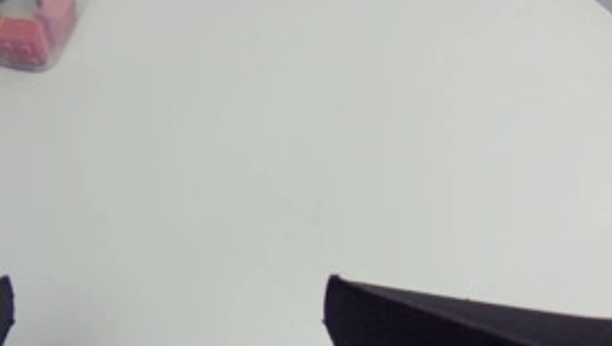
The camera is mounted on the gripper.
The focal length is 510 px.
From the spot at column 409, row 309, how far is the spot at column 233, row 289, in cm? Just the number.
21.7
Nearer to camera: the spot at column 344, row 14, or the spot at column 233, row 289?
spot at column 233, row 289
Give me the range from the camera to the spot at column 293, row 196. Measure in cm. Just the number.
32.2
What distance is the spot at column 189, row 163 from the camera at, in cm? Just the number.
31.9
Checking: how far is the spot at column 98, row 5 from my camera right now, in cm? Just the number.
37.9
